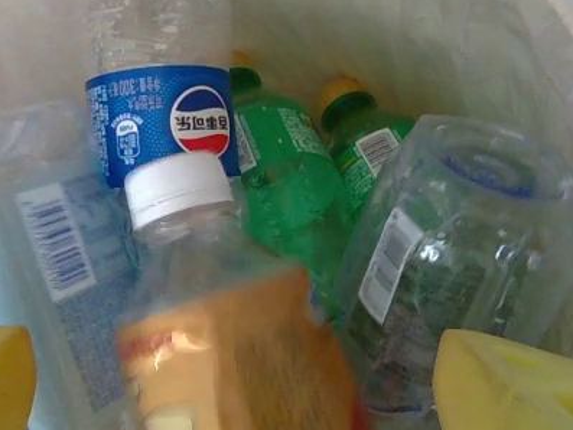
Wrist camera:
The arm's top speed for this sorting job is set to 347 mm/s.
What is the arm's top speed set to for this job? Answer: The arm's top speed is set to 347 mm/s.
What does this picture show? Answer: It shows several plastic drink bottles piled together in a pale container, with yellow gripper fingertips at the lower edges.
Does the extended centerline of the gripper come within 1.2 cm of the heaped bottles at pixel (158, 116)? Return a boolean. Answer: false
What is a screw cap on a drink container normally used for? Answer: It is used to seal the container so the drink doesn't spill.
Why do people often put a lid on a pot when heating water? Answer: A lid keeps the heat in, so the water boils sooner.
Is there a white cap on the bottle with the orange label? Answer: Yes, that bottle has a white cap.
